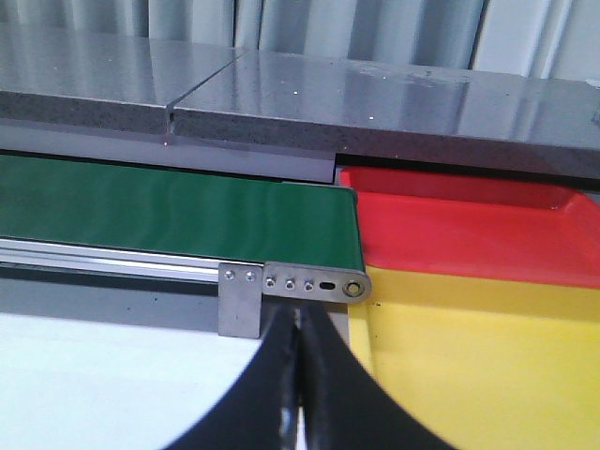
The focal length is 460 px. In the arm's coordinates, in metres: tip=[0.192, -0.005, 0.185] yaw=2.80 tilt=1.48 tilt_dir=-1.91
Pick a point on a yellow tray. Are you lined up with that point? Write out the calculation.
Yellow tray: pixel (469, 367)
Spot straight below the gripper: below the picture
Offset right in the picture ≈ 0.131 m
Offset up in the picture ≈ 0.179 m
Picture right, in the arm's axes = (cos(yaw), sin(yaw)) = (cos(2.80), sin(2.80)) = (-0.942, 0.335)
Picture up, in the arm's axes = (-sin(yaw), cos(yaw)) = (-0.335, -0.942)
Move = offset right × picture right + offset up × picture up = 0.131 × (-0.942, 0.335) + 0.179 × (-0.335, -0.942) = (-0.183, -0.125) m
New position = tip + move = (0.192, -0.005) + (-0.183, -0.125) = (0.009, -0.130) m
Length of the move = √((-0.183)² + (-0.125)²) = 0.222 m
Lined up (within 0.02 m)? 0.222 ≥ 0.02, so no
